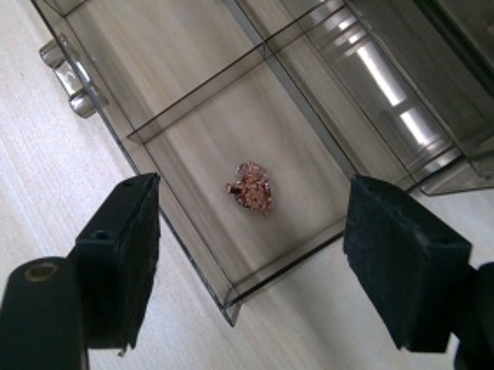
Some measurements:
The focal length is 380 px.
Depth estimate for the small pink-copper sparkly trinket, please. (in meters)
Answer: Approx. 0.157 meters.
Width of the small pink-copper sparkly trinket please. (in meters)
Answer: Approx. 0.017 meters.
